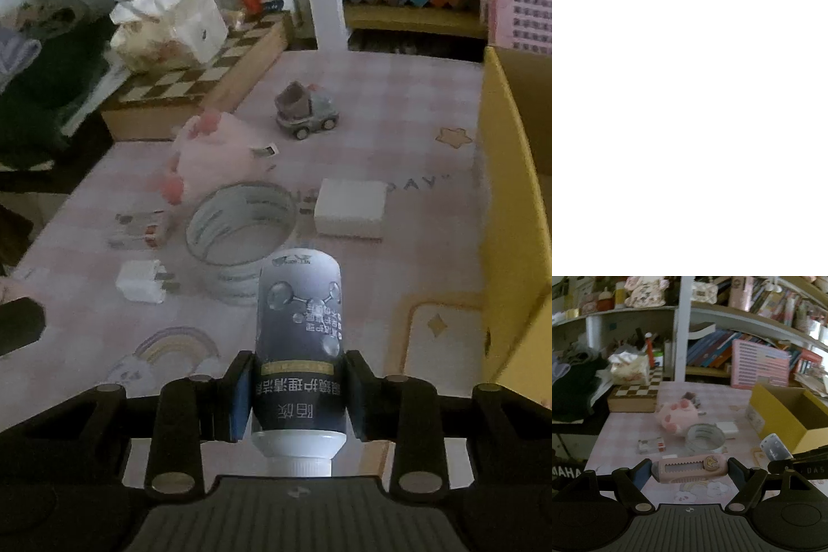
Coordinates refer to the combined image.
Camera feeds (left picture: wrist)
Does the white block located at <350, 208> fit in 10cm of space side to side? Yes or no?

Yes.

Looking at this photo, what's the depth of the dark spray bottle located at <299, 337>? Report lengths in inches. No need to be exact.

The dark spray bottle located at <299, 337> sits about 5in away.

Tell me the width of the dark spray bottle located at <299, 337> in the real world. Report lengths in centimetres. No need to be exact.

Somewhere near 3cm.

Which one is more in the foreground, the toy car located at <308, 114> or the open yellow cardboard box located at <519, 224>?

The open yellow cardboard box, by the look of it.

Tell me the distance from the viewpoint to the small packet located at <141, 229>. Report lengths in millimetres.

I'd estimate 339mm.

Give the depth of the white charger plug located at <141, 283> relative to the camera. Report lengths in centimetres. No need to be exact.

Depth: 29cm.

